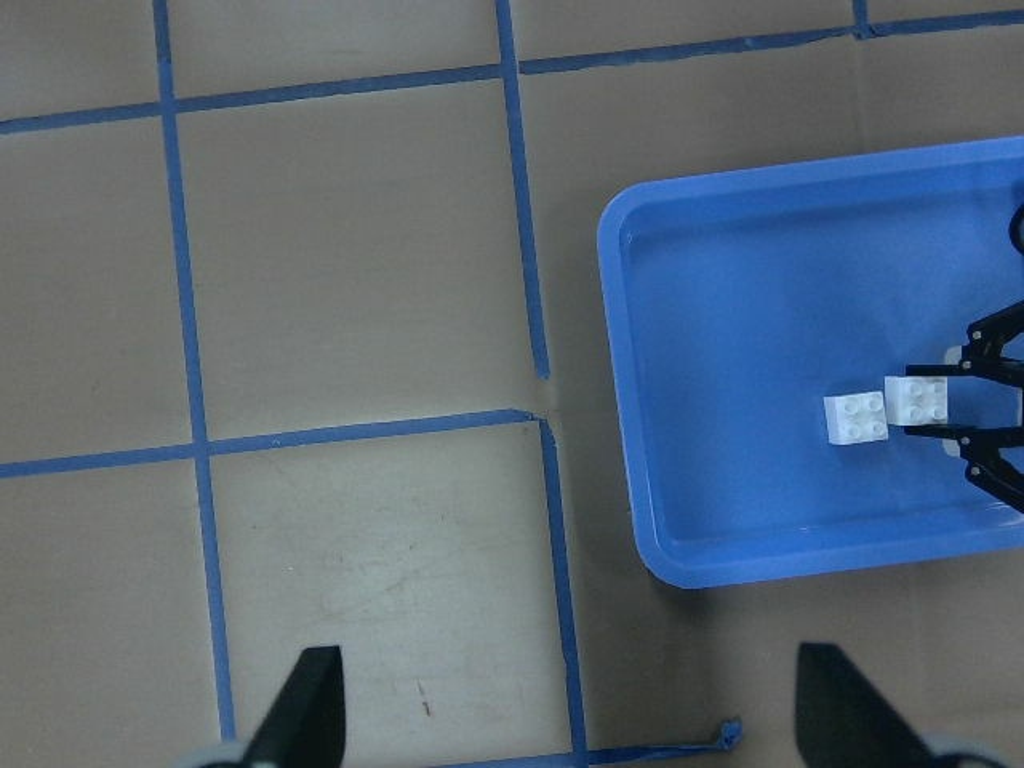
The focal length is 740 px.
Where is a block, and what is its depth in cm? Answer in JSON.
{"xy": [855, 416], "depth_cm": 49.1}
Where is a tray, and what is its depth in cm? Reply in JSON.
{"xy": [770, 288], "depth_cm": 51.3}
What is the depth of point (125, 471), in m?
0.519
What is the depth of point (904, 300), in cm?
51.1
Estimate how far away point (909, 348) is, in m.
0.511
